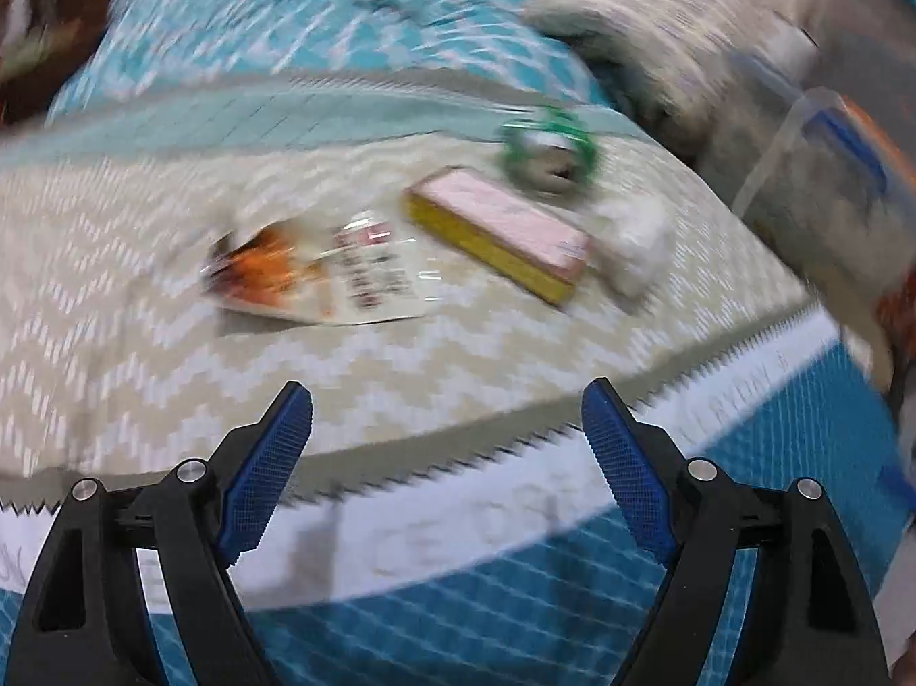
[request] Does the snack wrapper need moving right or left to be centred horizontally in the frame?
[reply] right
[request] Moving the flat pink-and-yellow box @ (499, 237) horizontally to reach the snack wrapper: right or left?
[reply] left
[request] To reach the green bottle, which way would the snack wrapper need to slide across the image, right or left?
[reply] right
